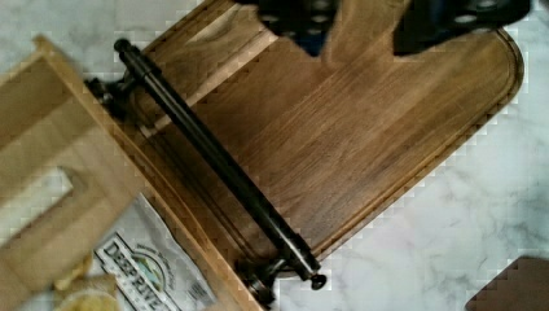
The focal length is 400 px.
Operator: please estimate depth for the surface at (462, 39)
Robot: 45.8 cm.
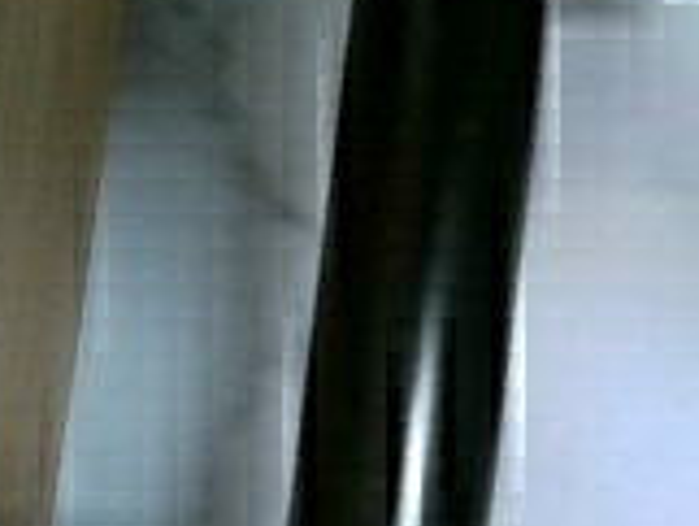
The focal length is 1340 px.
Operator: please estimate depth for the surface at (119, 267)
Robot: 22.2 cm.
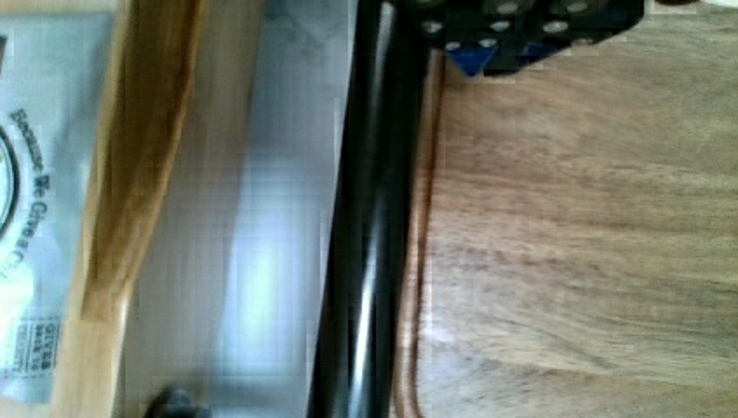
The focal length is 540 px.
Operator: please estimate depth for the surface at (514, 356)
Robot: 20.7 cm.
